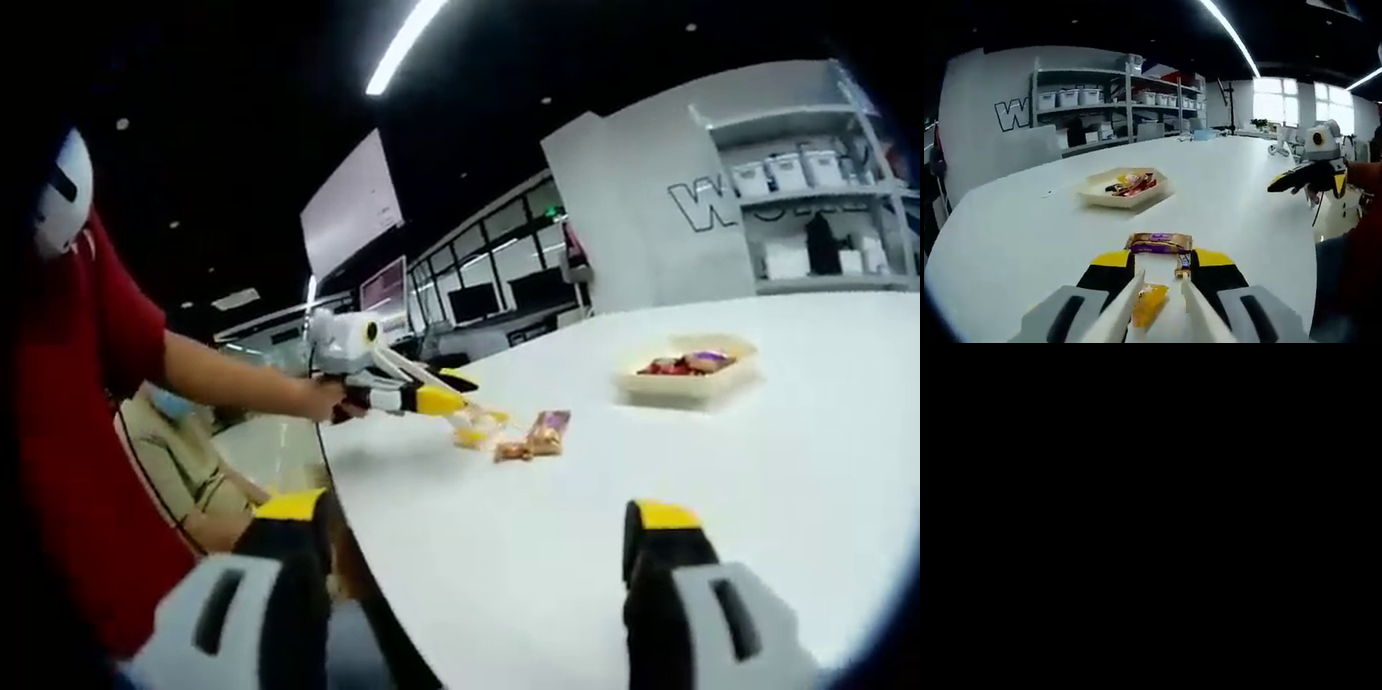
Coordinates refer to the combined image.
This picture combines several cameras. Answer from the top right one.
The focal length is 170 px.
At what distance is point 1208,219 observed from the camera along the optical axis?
0.862ft

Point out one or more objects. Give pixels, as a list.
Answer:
- long linear light strip (1224,24)

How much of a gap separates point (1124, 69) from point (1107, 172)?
266.0 cm

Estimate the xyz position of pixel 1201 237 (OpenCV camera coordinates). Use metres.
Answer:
(0.070, 0.097, 0.221)

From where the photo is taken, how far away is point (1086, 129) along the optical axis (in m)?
2.500

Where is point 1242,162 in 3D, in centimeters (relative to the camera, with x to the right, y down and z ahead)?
(35.9, -3.9, 59.6)

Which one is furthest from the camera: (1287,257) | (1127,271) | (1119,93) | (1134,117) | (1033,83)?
(1134,117)

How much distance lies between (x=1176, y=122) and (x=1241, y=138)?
8.512ft

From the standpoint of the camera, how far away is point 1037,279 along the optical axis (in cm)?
14.0

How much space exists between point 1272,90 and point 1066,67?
571.5 centimetres

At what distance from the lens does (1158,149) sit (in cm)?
101.5

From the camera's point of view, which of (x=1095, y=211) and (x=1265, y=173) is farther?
(x=1265, y=173)

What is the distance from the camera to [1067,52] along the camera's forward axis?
200.5cm

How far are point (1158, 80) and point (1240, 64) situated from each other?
305.2 cm

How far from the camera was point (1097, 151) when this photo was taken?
43.07 inches

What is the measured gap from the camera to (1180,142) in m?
1.225

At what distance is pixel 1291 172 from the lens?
218mm
